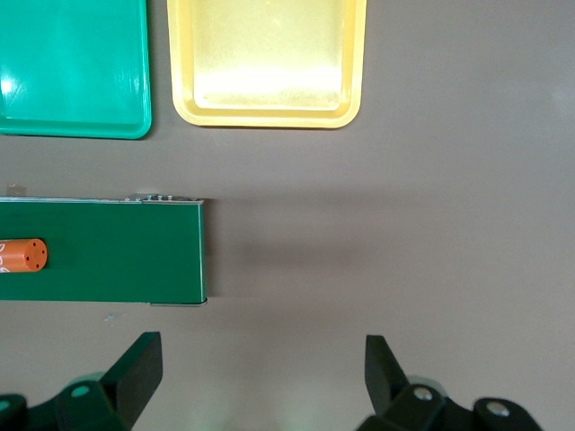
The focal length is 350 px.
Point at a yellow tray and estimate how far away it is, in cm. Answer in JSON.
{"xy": [258, 63], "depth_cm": 50.2}
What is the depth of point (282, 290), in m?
0.586
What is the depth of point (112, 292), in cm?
50.6
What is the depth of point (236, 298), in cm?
58.8
